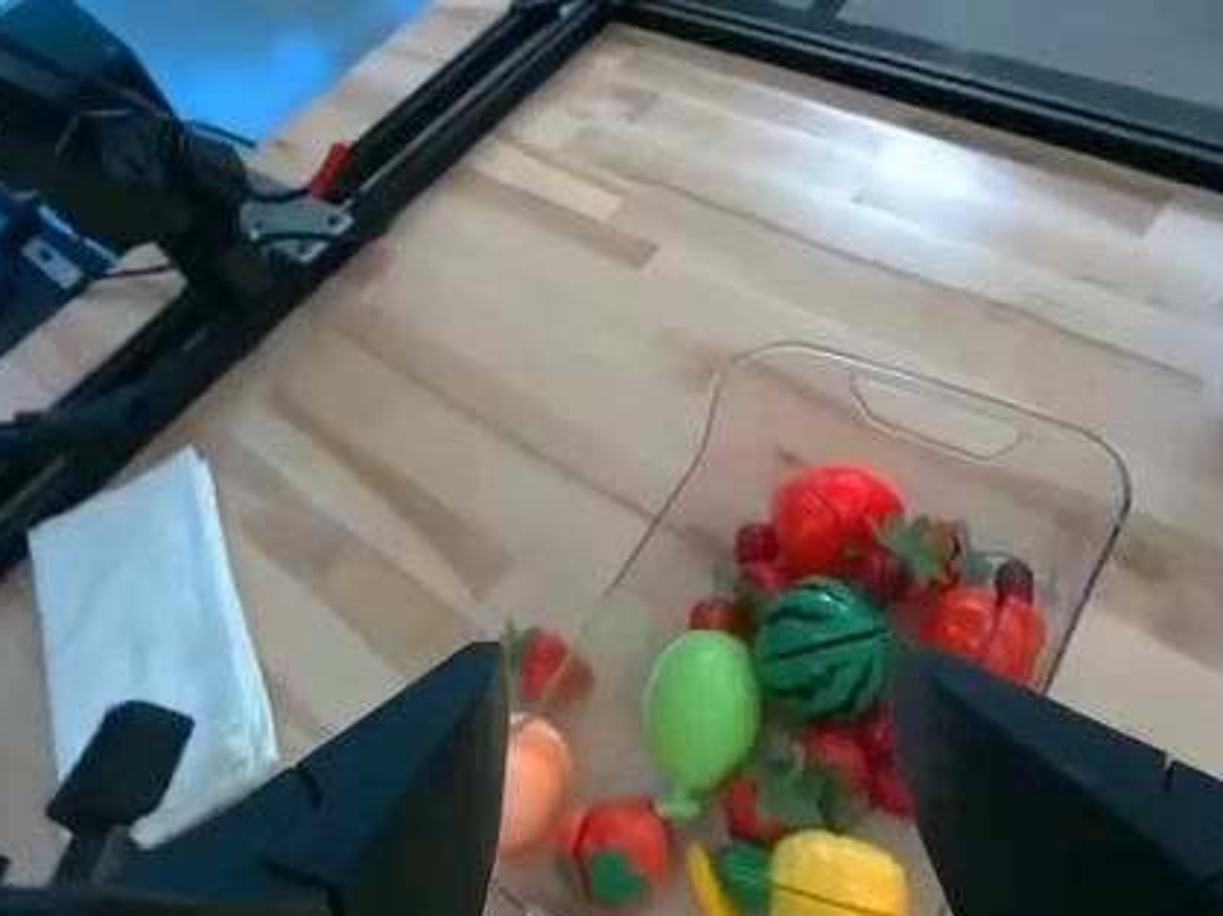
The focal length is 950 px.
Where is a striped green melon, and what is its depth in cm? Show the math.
Location: (818, 643)
Endpoints: (821, 579), (821, 719)
Apparent size = 719 − 579 = 140 px
True size ≈ 5.8 cm
Depth = focal length × true size / apparent size = 950 × 5.8 / 140 = 39.4 cm
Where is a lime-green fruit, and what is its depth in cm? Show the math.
Location: (701, 704)
Endpoints: (646, 726), (757, 726)
Apparent size = 757 − 646 = 111 px
True size ≈ 4.7 cm
Depth = focal length × true size / apparent size = 950 × 4.7 / 111 = 40.2 cm
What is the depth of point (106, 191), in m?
0.52
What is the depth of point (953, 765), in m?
0.09
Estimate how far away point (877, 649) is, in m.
0.39
